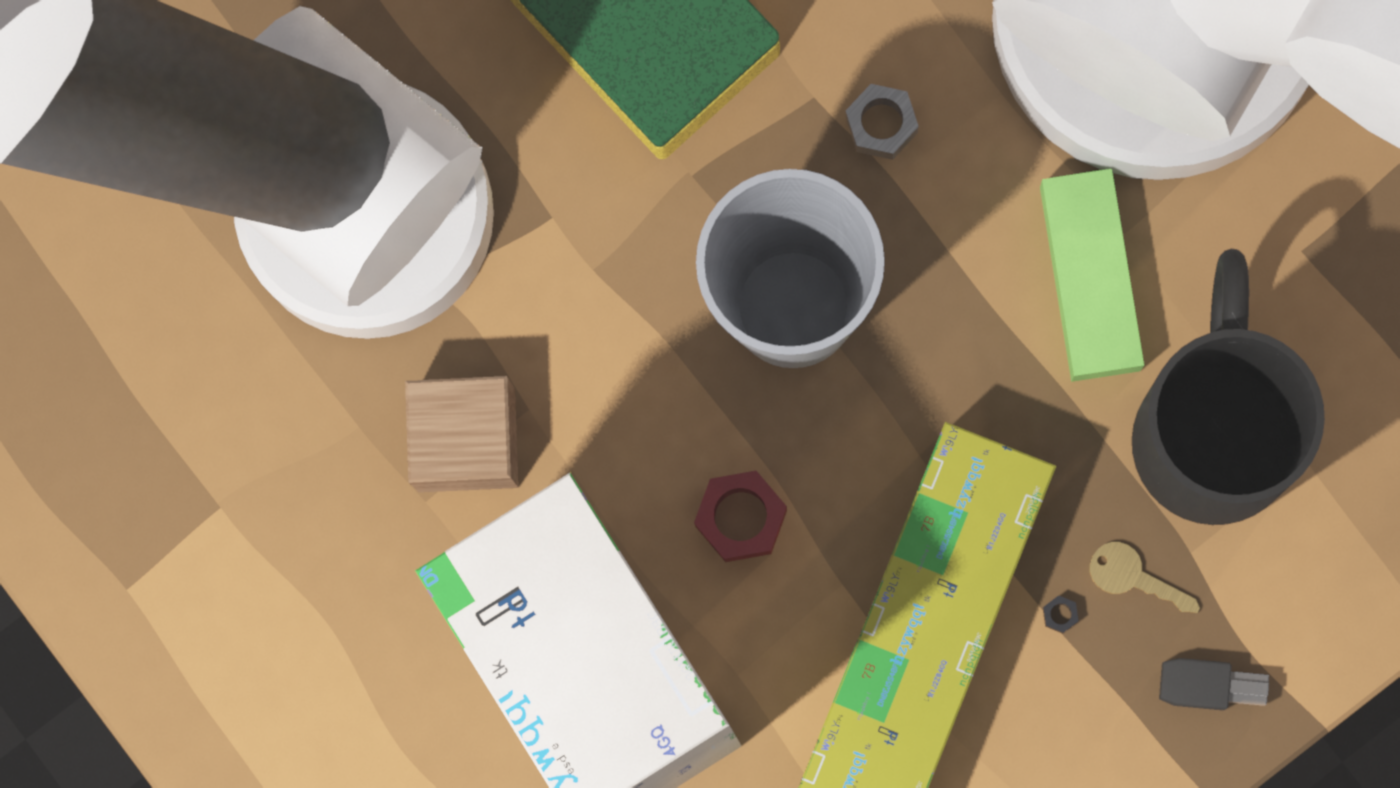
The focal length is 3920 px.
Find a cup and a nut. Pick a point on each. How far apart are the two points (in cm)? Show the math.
Cup: pixel (790, 265), depth ≈ 156.2 cm
Nut: pixel (881, 98), depth ≈ 156.2 cm
Gap in the image plane ≈ 7.6 cm
Depth gap = 156.2 − 156.2 = 0.0 cm
Distance = √(gap in the image plane² + depth gap²) = √(7.6² + 0.0²) = 7.6 cm
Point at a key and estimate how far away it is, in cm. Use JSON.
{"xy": [1131, 575], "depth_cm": 154.3}
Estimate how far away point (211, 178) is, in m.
1.215
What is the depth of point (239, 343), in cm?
157.0
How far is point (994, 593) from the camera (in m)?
1.509
